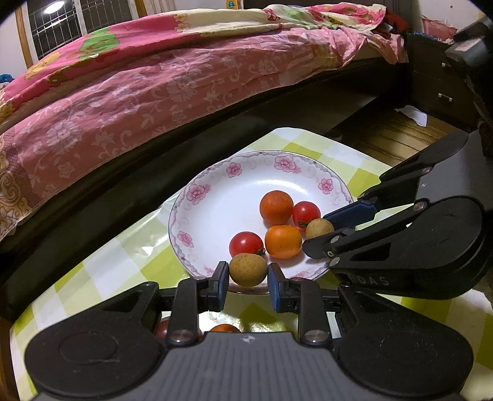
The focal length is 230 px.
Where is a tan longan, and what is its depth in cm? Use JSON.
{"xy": [248, 270], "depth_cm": 14.3}
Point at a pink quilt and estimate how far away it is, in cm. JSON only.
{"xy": [154, 77], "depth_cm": 23.8}
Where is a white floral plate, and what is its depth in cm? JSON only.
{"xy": [215, 200], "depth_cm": 26.3}
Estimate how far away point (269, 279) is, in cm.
13.6
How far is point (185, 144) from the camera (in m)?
0.288
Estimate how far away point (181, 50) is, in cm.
25.7
